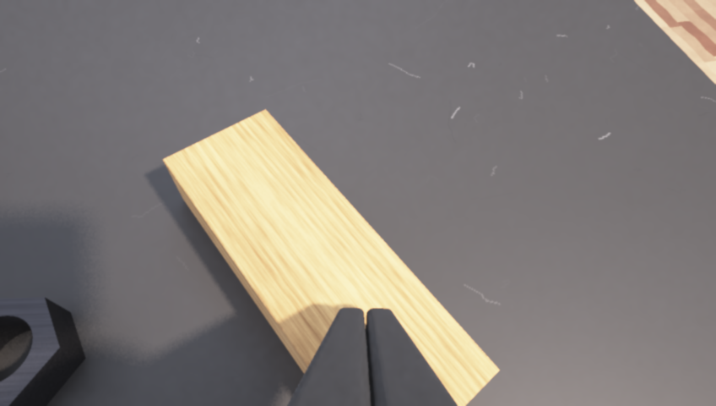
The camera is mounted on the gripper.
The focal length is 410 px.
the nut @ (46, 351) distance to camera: 12.4 centimeters
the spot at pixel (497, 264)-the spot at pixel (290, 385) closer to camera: the spot at pixel (290, 385)
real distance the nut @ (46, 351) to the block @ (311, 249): 8.5 centimeters
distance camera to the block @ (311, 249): 13.7 centimeters
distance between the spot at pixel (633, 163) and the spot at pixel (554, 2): 13.4 centimeters
